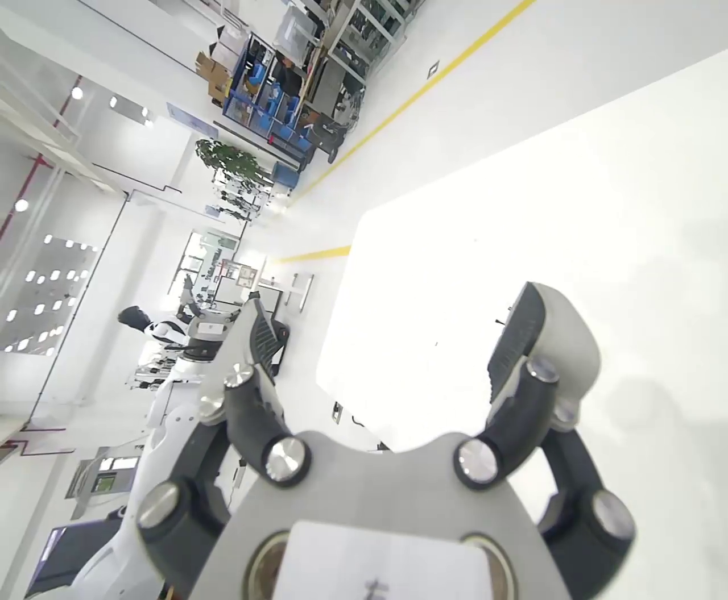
Q: Find the depth of the point at <485, 40>. In cm, please. Roughly is fine.
A: That's 179cm.
Q: Camera-to-point at <584, 517> range? In cm, please. Roughly is fine.
A: Approximately 6cm.
Q: What distance separates the point at <164, 308> from the camera? In cm, please. Roughly is fine.
A: Depth: 548cm.
Q: Depth of the point at <125, 31> from the viewer? In cm, please. Roughly is fine.
A: 343cm from the camera.
Q: Who's closer to the camera, the point at <160, 182> or the point at <503, 65>?
A: Pretty sure it's the point at <503, 65>.
